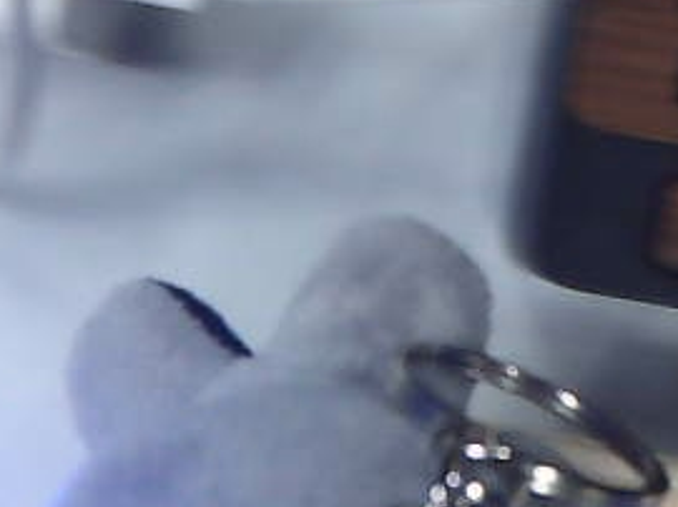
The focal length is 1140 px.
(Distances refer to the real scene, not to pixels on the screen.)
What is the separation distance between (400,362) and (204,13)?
0.404 ft

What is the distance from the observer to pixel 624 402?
211mm

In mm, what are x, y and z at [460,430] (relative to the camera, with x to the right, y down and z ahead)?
(10, 14, 93)

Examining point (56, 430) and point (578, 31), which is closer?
point (578, 31)

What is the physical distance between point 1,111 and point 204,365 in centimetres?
11.7

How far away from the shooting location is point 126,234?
0.213 meters

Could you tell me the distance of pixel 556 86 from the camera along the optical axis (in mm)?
181

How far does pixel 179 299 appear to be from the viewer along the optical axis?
12.6 cm

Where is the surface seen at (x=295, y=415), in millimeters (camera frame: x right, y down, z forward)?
(-3, 13, 92)

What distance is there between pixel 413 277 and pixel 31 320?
121 mm

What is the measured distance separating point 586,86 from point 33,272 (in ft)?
0.346

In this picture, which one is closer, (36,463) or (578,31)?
(578,31)

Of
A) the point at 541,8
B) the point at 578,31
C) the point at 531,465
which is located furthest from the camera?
the point at 541,8

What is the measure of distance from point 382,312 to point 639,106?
0.088 meters

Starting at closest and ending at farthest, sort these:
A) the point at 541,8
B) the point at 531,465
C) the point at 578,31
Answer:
the point at 531,465, the point at 578,31, the point at 541,8

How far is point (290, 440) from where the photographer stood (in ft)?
0.294

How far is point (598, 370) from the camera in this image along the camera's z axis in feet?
0.691

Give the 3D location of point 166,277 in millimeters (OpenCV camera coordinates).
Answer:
(-31, 4, 213)

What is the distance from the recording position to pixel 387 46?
209mm

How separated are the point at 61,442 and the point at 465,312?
123mm

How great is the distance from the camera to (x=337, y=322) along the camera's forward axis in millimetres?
105

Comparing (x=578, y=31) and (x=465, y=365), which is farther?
(x=578, y=31)

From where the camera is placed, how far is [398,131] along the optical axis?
21.0cm
